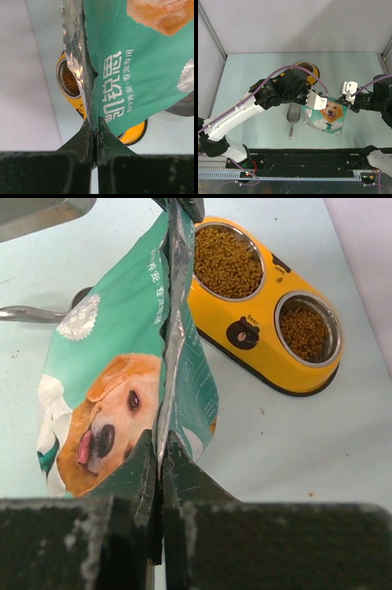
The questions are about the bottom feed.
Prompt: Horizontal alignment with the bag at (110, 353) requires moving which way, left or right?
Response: Left for the bag at (110, 353).

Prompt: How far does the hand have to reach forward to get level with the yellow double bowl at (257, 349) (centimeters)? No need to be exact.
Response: Around 32 cm forward.

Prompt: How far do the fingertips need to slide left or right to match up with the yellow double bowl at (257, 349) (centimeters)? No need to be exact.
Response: That's 15 cm to the right.

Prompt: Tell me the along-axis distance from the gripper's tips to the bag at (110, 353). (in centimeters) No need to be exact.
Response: About 9 cm along the axis.

